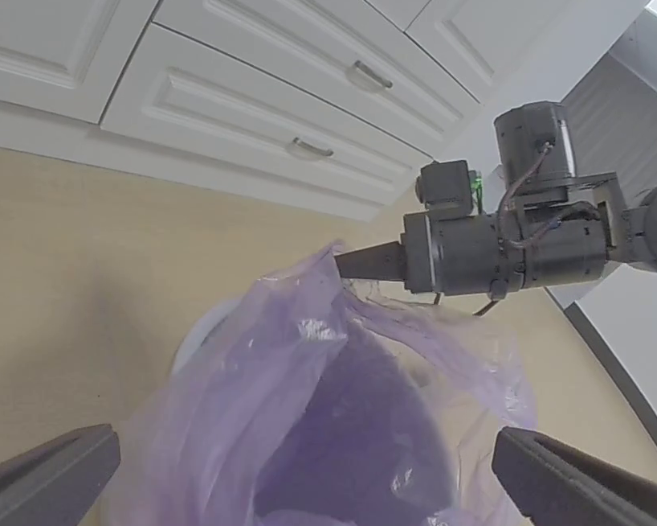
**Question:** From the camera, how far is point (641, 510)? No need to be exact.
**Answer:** 6 centimeters

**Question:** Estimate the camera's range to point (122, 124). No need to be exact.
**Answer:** 56 centimeters

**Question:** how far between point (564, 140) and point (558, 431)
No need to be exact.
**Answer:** 115 centimeters

